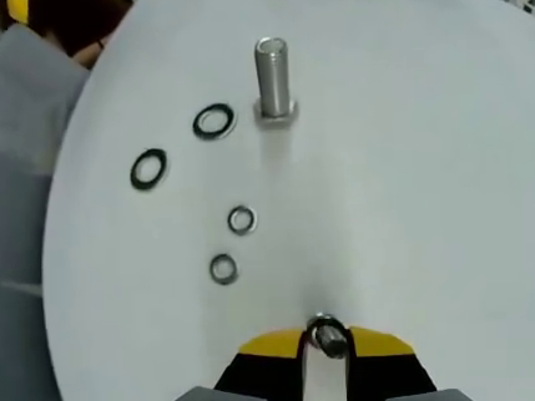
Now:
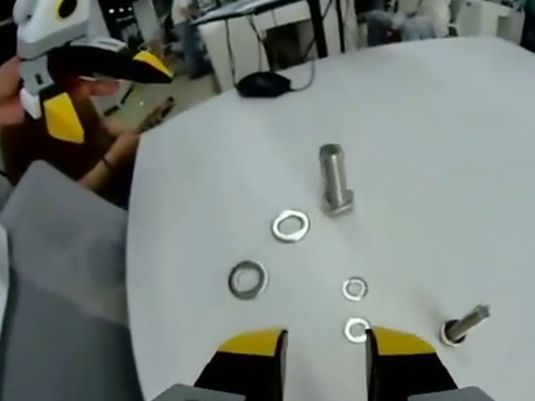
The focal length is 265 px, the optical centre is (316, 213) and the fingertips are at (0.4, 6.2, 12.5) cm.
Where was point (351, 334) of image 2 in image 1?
[216, 271]
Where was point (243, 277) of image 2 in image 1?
[147, 165]
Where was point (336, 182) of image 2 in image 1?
[272, 86]
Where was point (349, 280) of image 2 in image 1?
[238, 210]
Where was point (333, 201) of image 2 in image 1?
[267, 107]
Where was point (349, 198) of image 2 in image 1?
[289, 111]
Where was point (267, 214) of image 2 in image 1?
[200, 101]
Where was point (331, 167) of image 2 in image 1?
[266, 66]
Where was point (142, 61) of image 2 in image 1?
out of view
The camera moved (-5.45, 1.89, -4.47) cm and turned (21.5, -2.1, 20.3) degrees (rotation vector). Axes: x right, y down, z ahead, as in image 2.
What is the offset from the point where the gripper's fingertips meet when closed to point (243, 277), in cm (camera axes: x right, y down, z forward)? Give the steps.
Same point in image 1: (147, 165)
Lens distortion: too large to triangulate
Depth by eye: about 21.4 cm
Right of the camera: about -6.2 cm
Down from the camera: about 5.4 cm
Offset = (right, down, depth) - fingertips = (-6.2, 5.4, 21.4) - (0.4, 6.2, 12.5) = (-6.6, -0.8, 8.9) cm
Is that point where the fingertips would close? no
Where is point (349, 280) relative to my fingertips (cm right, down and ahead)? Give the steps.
Same point in image 1: (238, 210)
Lens distortion: small
Without the rotation = (238, 210) rotated by (-21.5, 2.1, -20.3) degrees = (265, 340)
Shift in x = 265 - 349 = -84 px
Pixels from centre = 265 - 316 = -51 px
Depth = (focal length * move right - pixels from centre * move ahead) / shift = (265 * (-5.45) - (-51) * (-4.47)) / (-84) = (-1444.25 - 227.97) / (-84) = -1672.22 / (-84) = 19.9 cm
Right of the camera: about 2.6 cm
Down from the camera: about 5.2 cm
Offset = (right, down, depth) - fingertips = (2.6, 5.2, 19.9) - (0.4, 6.2, 12.5) = (2.2, -1.0, 7.4) cm
Is that point where the fingertips would close? no
